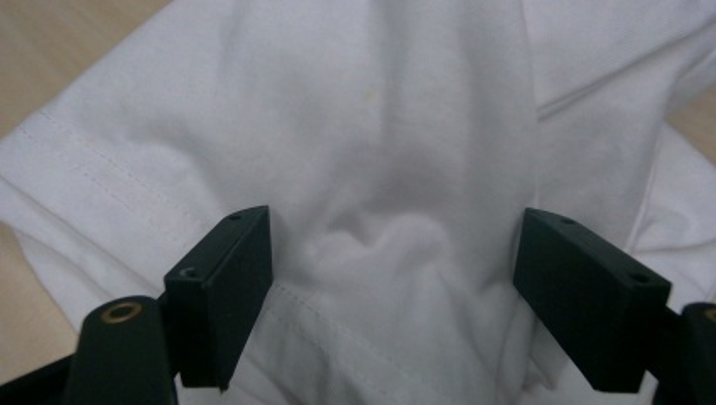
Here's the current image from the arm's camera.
Let me check the distance from the cloth seen at column 372, row 169 to the point at column 227, row 132. Give it in inches. Leave out the unit.
=> 1.5
Let me check the distance from the point at column 370, row 350 to the point at column 593, row 166. Give it in inches. Leave out the unit.
=> 2.9
Let me check the distance from the point at column 711, row 279 to the point at column 250, row 135. Give it in inches. Leave out the unit.
=> 4.9
Let me check the distance from the point at column 608, row 124 to the point at column 561, row 323. Give it in inches. Leave out the unit.
=> 2.2
Is the cloth seen at column 372, row 169 nearer than 8.8 inches to the camera or not? (Y/N)
=> Y
Is the distance from the camera to the point at column 561, row 323 greater than the distance to the point at column 608, row 124? (Y/N)
=> N
Distance from camera to the point at column 227, row 132: does it exceed 2.1 inches? (Y/N)
=> Y
